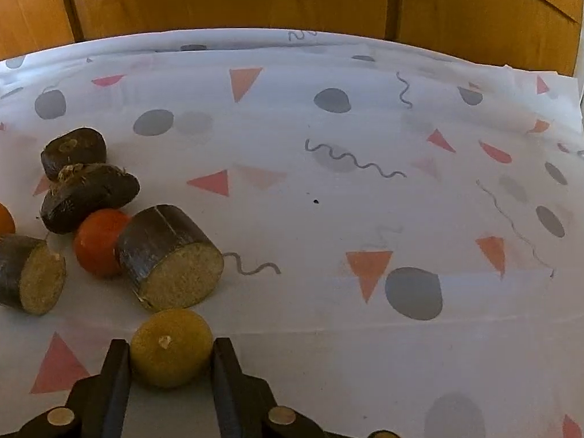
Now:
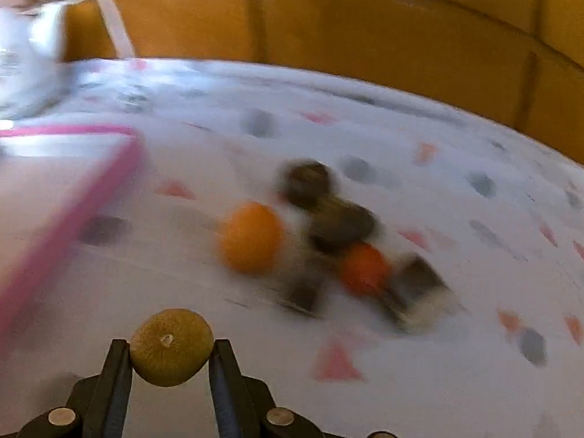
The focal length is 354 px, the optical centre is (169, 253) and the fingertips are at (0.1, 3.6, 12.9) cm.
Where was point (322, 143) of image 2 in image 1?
[116, 105]
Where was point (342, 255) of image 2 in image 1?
[79, 231]
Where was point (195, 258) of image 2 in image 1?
out of view
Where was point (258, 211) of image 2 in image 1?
out of view
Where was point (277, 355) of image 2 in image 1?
out of view
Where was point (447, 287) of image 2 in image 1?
[206, 243]
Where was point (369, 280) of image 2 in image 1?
[104, 256]
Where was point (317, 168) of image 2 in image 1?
[81, 135]
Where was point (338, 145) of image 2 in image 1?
[136, 103]
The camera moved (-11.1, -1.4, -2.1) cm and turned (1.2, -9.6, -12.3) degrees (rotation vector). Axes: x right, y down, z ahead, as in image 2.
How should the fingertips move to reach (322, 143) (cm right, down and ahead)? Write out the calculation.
In image 1: (116, 105)
Lens distortion: too large to triangulate
Estimated depth ≈ 28.7 cm
Right of the camera ≈ 13.9 cm
Down from the camera ≈ -10.0 cm
From the fingertips = (right, down, depth) − fingertips = (13.9, -10.0, 28.7) − (0.1, 3.6, 12.9) = (13.8, -13.6, 15.8) cm
Between the fingers? no
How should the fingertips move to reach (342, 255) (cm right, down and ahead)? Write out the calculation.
In image 1: (79, 231)
Lens distortion: too large to triangulate
Estimated depth ≈ 18.4 cm
Right of the camera ≈ 9.9 cm
Down from the camera ≈ 0.1 cm
From the fingertips = (right, down, depth) − fingertips = (9.9, 0.1, 18.4) − (0.1, 3.6, 12.9) = (9.8, -3.5, 5.5) cm
Between the fingers? no
